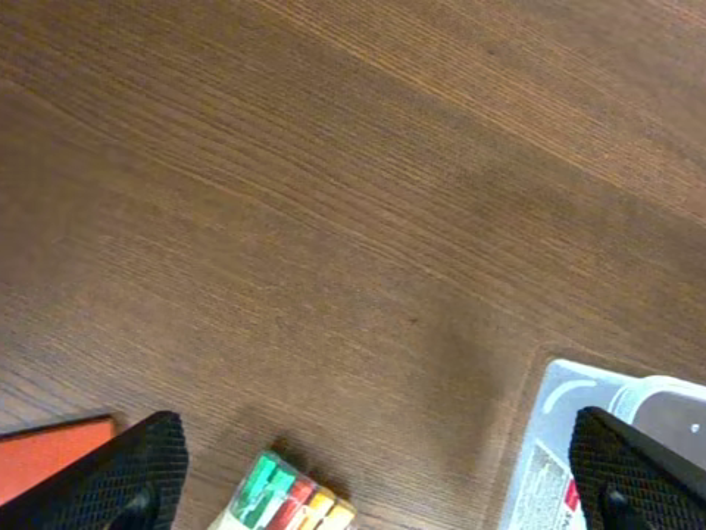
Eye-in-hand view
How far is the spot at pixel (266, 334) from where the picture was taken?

0.288 m

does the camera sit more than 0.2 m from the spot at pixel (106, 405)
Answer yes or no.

yes

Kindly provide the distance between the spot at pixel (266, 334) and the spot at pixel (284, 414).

0.049 m

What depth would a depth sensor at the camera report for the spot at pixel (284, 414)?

0.288 m

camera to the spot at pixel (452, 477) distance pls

0.294 m

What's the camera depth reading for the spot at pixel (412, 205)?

0.292 m

